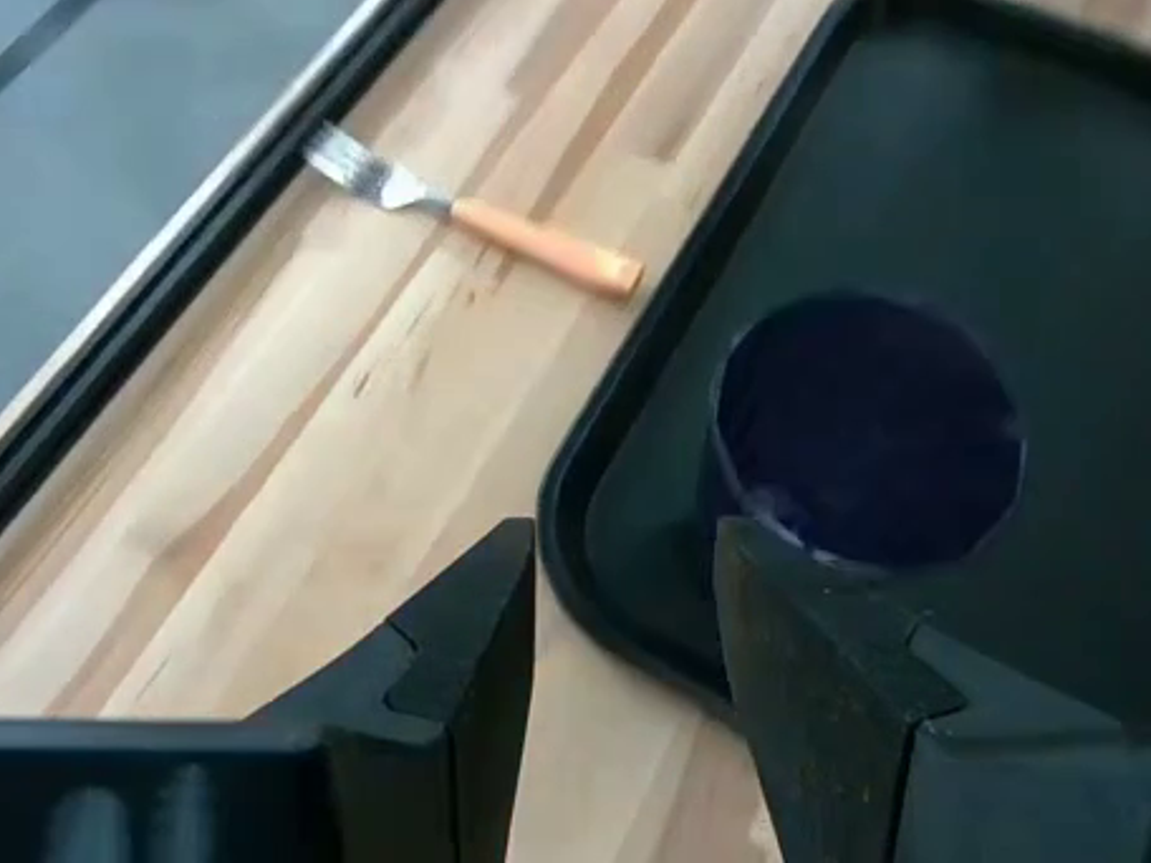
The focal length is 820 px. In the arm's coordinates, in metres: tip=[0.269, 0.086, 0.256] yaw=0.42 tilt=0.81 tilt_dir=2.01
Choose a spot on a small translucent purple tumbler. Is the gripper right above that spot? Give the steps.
Small translucent purple tumbler: at (867, 447)
Spot straight below the gripper: (603, 737)
Error right in the picture ≈ 0.088 m
Error up in the picture ≈ 0.079 m
Picture right, in the arm's axes = (cos(yaw), sin(yaw)) = (cos(0.42), sin(0.42)) = (0.913, 0.408)
Picture up, in the arm's axes = (-sin(yaw), cos(yaw)) = (-0.408, 0.913)
Move = error right × picture right + error up × picture up = 0.088 × (0.913, 0.408) + 0.079 × (-0.408, 0.913) = (0.048, 0.108) m
Target = tip + move = (0.269, 0.086) + (0.048, 0.108) = (0.317, 0.194) m
Length of the move = √(0.048² + 0.108²) = 0.118 m
Lined up (within 0.02 m)? 0.118 ≥ 0.02, so no
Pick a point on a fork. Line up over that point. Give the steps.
Fork: at (379, 180)
Spot straight below the gripper: (603, 737)
Error right in the picture ≈ -0.120 m
Error up in the picture ≈ 0.295 m
Picture right, in the arm's axes = (cos(yaw), sin(yaw)) = (cos(0.42), sin(0.42)) = (0.913, 0.408)
Picture up, in the arm's axes = (-sin(yaw), cos(yaw)) = (-0.408, 0.913)
Move = error right × picture right + error up × picture up = -0.120 × (0.913, 0.408) + 0.295 × (-0.408, 0.913) = (-0.230, 0.220) m
Target = tip + move = (0.269, 0.086) + (-0.230, 0.220) = (0.039, 0.306) m
Length of the move = √((-0.230)² + 0.220²) = 0.318 m
Lined up already (within 0.02 m)? 0.318 ≥ 0.02, so no
